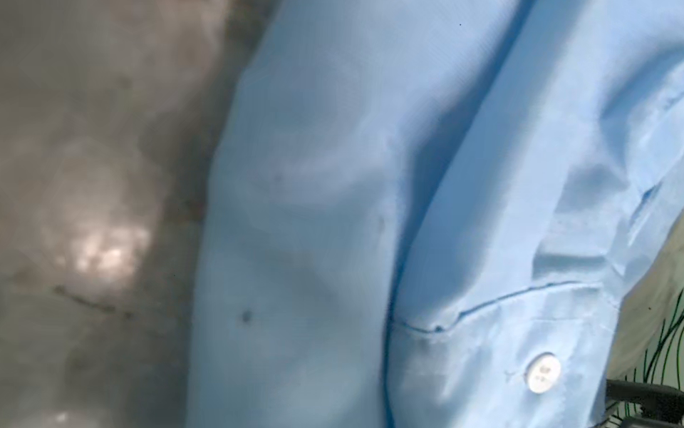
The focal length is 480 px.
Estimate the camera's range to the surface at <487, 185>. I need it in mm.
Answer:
79
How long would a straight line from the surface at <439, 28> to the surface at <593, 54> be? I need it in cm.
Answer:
3.1
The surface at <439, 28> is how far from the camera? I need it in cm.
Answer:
7.1
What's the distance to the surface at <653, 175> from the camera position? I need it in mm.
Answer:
122
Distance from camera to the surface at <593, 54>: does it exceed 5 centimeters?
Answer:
Yes
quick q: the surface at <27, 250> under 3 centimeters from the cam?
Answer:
No
